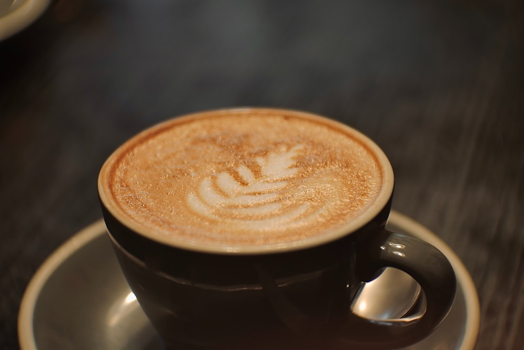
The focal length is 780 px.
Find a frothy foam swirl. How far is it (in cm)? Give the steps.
Pixel: (241, 178)
Edges: (102, 180), (381, 176)
Size in pixels = √((381 - 102)² + (180 - 176)²) = 279 px
Physical size ≈ 9.1 cm
Depth = focal length · physical size / size in pixels = 780 · 9.1 / 279 = 25.4 cm
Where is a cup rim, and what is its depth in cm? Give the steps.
Pixel: (259, 247)
Edges: (99, 197), (393, 184)
Size in pixels = √((393 - 99)² + (197 - 184)²) = 294 px
Physical size ≈ 8.7 cm
Depth = focal length · physical size / size in pixels = 780 · 8.7 / 294 = 23.1 cm
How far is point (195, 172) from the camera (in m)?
0.26
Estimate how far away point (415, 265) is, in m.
0.23
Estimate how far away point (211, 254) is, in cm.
21.8
